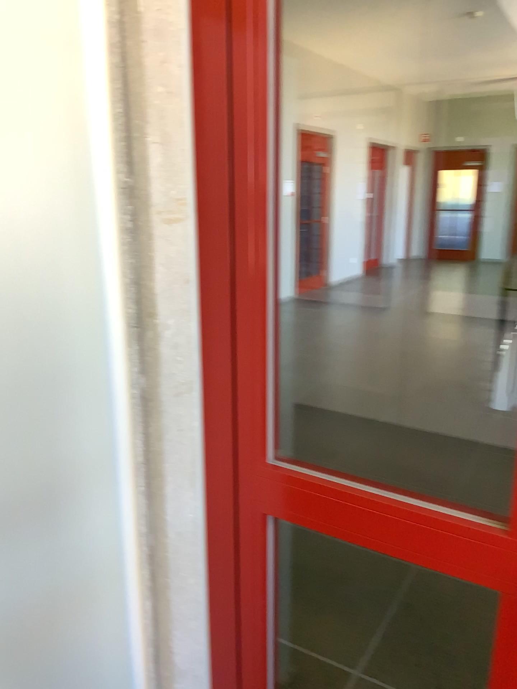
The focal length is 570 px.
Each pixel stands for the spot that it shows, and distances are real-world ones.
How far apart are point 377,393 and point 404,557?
12.3ft

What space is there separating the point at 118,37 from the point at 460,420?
144 inches

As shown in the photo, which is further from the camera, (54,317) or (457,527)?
(54,317)

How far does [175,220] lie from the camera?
0.95 m

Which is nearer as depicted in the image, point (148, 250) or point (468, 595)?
point (148, 250)

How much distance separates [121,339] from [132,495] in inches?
11.8

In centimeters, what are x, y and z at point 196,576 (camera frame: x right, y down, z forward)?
(-12, 48, 115)

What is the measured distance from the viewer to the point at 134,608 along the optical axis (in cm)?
116

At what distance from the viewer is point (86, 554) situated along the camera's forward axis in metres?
1.06

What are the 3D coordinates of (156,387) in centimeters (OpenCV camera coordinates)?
(-18, 9, 102)

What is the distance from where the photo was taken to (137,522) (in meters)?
1.09

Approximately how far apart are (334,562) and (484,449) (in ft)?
5.02

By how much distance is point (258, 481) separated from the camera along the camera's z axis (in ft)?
3.37

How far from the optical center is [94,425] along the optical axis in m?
1.03

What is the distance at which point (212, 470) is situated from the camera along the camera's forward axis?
42.9 inches

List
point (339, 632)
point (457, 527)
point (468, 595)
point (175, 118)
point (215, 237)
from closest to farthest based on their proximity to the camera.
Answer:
point (457, 527) < point (175, 118) < point (215, 237) < point (339, 632) < point (468, 595)

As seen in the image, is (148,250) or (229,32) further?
(148,250)

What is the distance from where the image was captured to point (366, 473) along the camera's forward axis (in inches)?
132

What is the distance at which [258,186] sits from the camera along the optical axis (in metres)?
0.89

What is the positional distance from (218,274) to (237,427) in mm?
278

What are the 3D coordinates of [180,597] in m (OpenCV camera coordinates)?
(-0.15, 0.52, 1.14)

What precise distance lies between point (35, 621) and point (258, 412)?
523 mm

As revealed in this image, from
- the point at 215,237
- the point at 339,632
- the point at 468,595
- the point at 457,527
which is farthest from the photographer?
the point at 468,595
